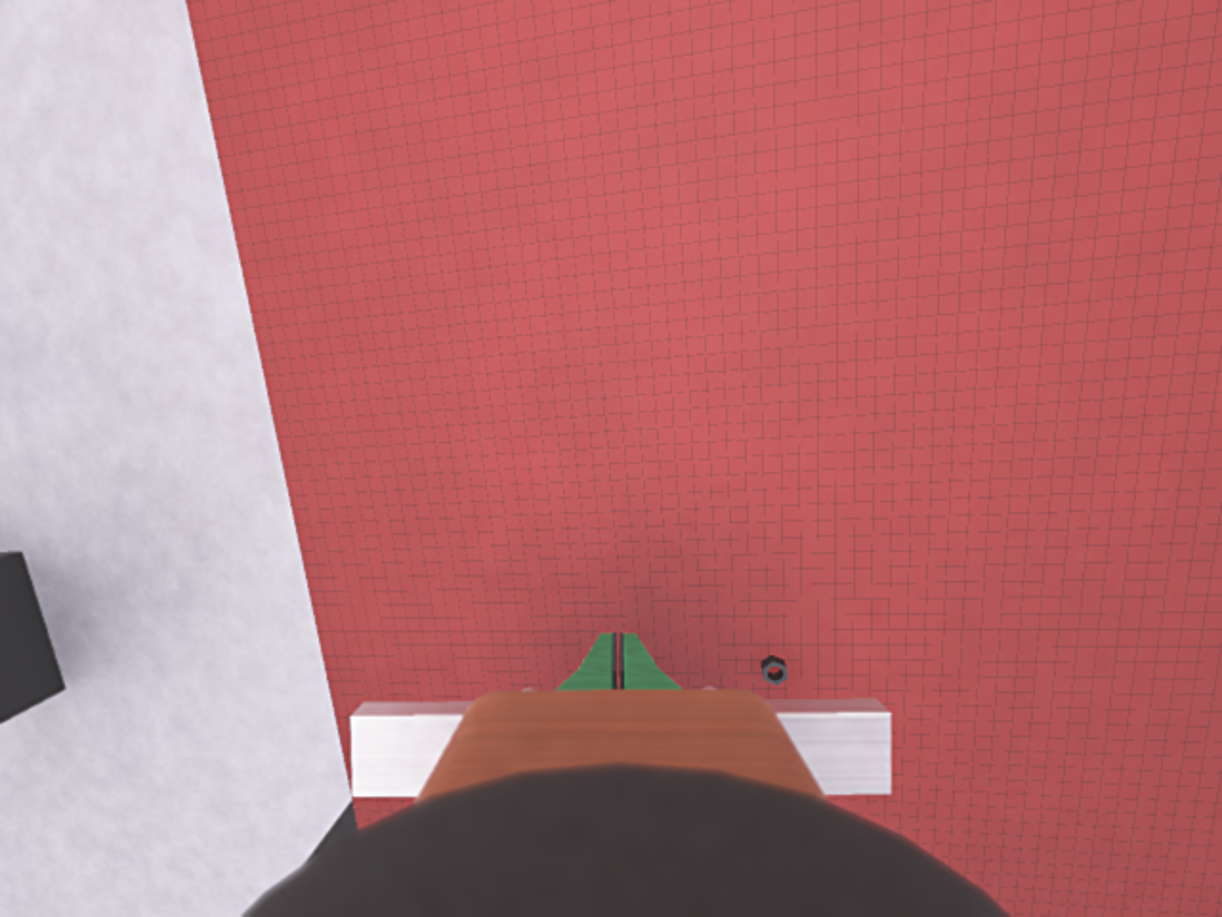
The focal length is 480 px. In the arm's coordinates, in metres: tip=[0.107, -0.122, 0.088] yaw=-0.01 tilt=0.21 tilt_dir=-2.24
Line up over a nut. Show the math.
Nut: pixel (774, 677)
Going straight down, the gripper lands at: (645, 514)
Offset right in the picture ≈ 0.072 m
Offset up in the picture ≈ -0.091 m
Picture right, in the arm's axes = (cos(yaw), sin(yaw)) = (cos(-0.01), sin(-0.01)) = (1.000, -0.010)
Picture up, in the arm's axes = (-sin(yaw), cos(yaw)) = (0.010, 1.000)
Move = offset right × picture right + offset up × picture up = 0.072 × (1.000, -0.010) + (-0.091) × (0.010, 1.000) = (0.071, -0.092) m
New position = tip + move = (0.107, -0.122) + (0.071, -0.092) = (0.178, -0.214) m
Length of the move = √(0.071² + (-0.092)²) = 0.116 m
Lined up before moving (within 0.02 m)? 0.116 ≥ 0.02, so no
